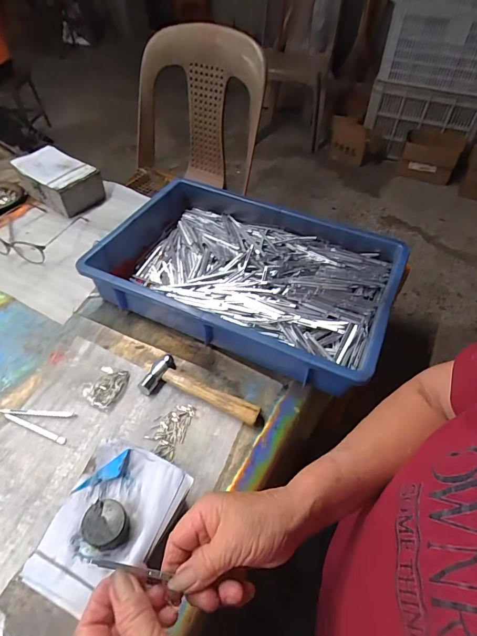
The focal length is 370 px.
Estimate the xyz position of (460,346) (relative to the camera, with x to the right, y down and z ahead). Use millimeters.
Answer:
(684, 86, 1140)

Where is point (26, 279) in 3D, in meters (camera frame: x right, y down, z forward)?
(-0.342, -0.062, 0.597)

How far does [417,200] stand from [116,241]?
4.553 feet

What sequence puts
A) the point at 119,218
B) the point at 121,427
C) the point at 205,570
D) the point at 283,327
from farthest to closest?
the point at 119,218 → the point at 283,327 → the point at 121,427 → the point at 205,570

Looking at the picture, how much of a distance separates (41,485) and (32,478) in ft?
0.05

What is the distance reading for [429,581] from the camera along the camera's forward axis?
0.22 metres

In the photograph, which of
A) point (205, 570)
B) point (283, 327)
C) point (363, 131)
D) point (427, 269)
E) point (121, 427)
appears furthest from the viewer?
point (363, 131)

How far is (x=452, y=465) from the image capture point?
0.24m

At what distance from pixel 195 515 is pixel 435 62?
1.63 m

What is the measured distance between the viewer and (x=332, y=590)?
32.8cm

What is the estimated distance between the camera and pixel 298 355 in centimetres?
44.0

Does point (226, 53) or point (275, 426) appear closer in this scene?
point (275, 426)

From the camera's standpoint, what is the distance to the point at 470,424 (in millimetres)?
250

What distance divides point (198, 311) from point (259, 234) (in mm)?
236

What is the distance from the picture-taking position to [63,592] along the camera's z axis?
1.025ft

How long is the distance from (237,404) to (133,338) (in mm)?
190

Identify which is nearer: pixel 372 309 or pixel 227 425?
pixel 227 425

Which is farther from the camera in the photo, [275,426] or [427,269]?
[427,269]

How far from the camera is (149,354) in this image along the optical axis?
1.720 ft

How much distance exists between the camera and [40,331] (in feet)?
1.78

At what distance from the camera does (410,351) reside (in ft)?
3.80

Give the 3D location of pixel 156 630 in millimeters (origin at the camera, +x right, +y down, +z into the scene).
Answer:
(-51, 194, 230)

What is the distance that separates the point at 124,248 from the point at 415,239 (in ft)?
3.96
